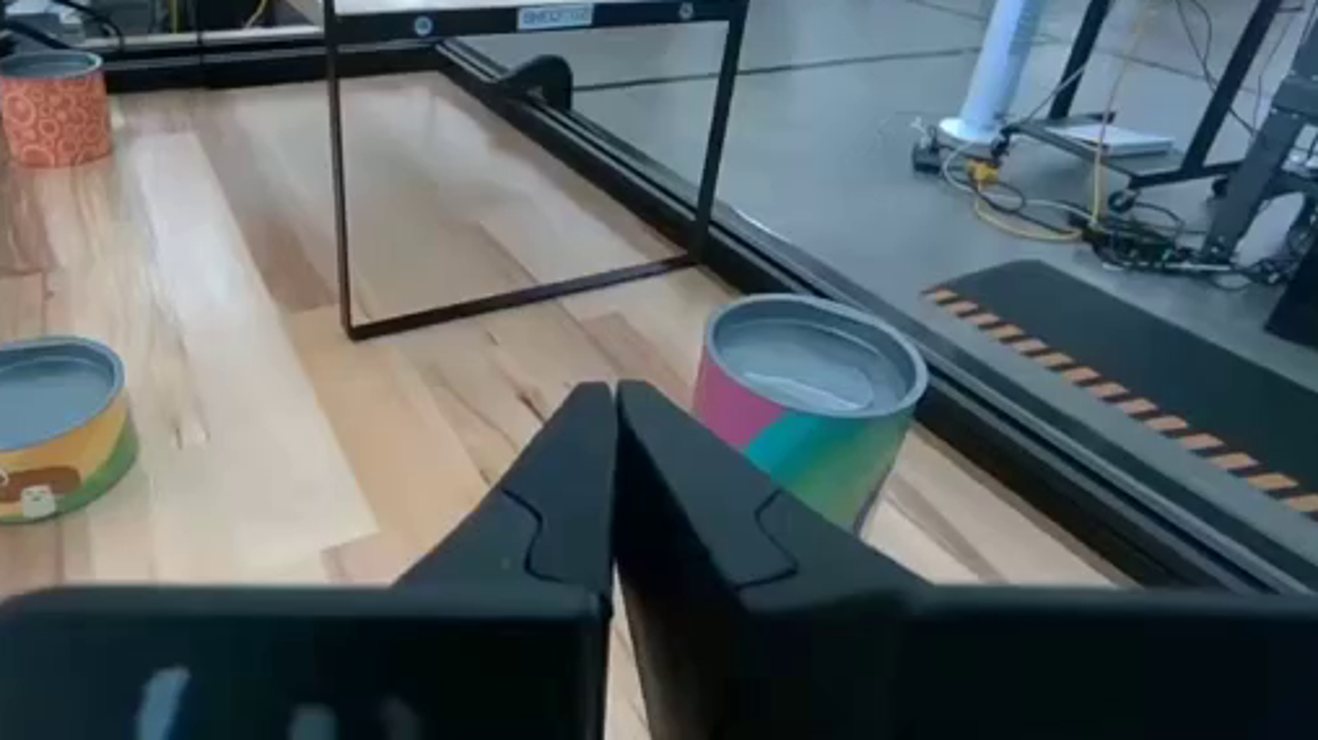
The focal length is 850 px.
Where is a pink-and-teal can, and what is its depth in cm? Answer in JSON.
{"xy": [813, 375], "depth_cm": 25.4}
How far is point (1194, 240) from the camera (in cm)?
238.4
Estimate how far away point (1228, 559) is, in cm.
27.7
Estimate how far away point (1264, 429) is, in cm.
167.0
